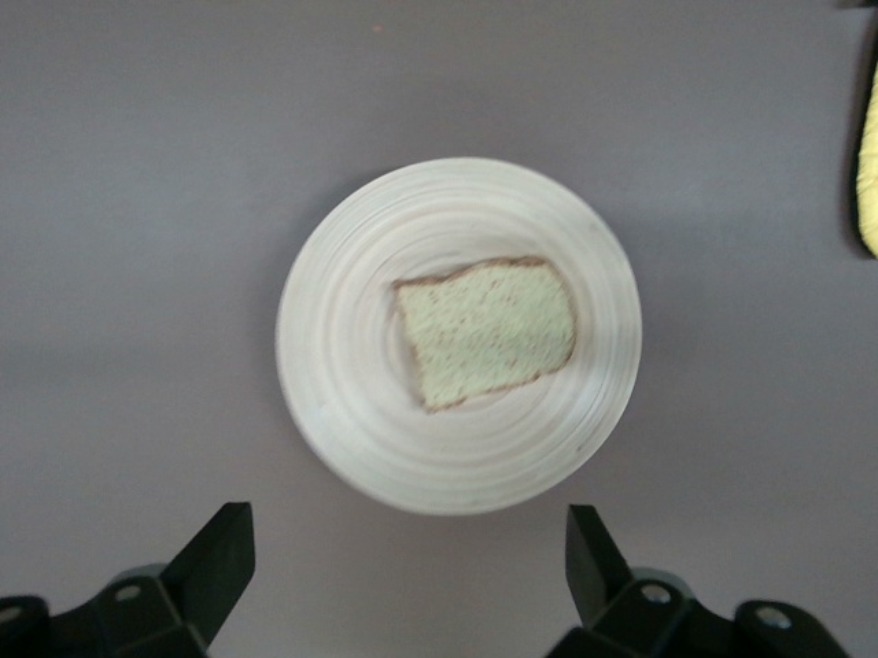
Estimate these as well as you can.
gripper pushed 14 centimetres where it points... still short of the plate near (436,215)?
yes
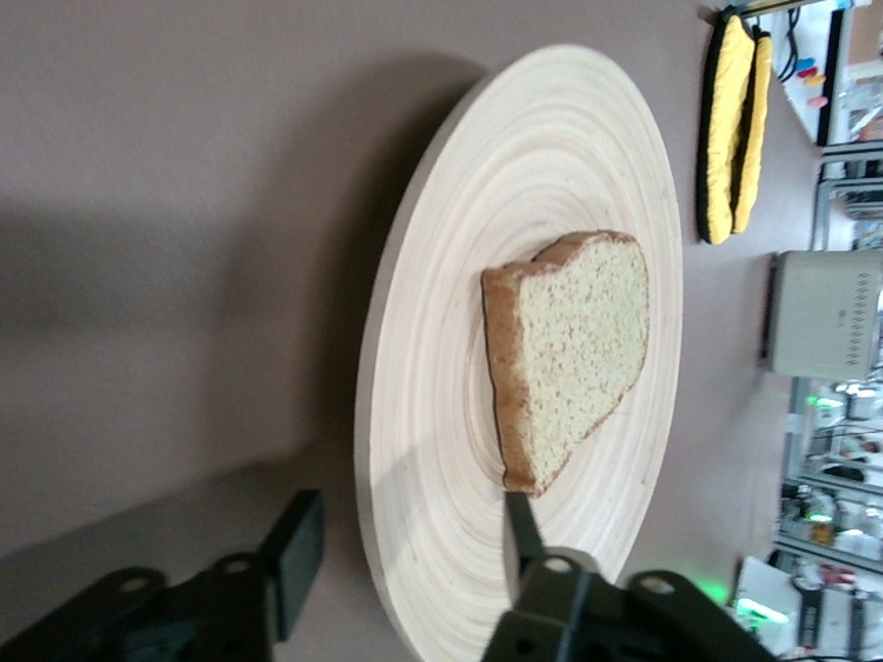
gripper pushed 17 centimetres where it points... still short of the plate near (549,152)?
no
